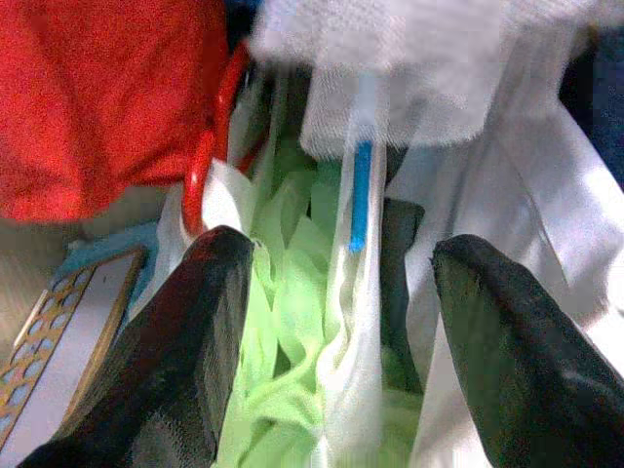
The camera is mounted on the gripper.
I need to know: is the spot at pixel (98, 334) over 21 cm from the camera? Yes
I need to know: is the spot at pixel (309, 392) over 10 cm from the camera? Yes
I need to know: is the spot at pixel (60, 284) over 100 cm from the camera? No
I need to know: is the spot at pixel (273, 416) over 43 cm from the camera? No
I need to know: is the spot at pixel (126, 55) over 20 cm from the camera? No
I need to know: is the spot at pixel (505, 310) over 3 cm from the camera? Yes
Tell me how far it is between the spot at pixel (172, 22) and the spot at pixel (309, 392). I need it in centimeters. 18.9 cm
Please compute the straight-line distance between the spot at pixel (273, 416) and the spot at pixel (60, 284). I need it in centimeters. 56.5 cm
